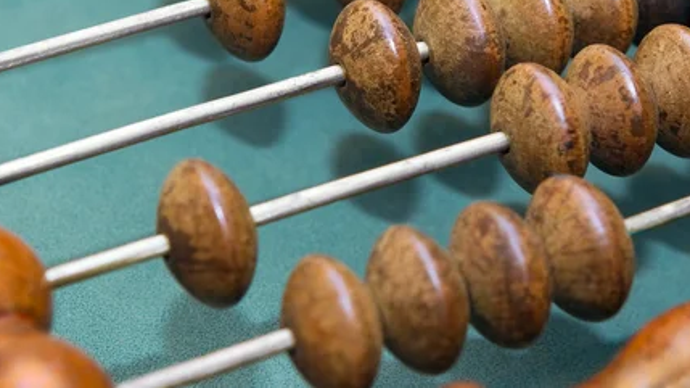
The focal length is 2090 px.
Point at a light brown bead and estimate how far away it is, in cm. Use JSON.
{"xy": [502, 274], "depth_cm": 33.6}
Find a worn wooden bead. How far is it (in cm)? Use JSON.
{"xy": [418, 300], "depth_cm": 33.0}
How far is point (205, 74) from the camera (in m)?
0.425
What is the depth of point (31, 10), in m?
0.431
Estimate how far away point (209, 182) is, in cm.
33.5
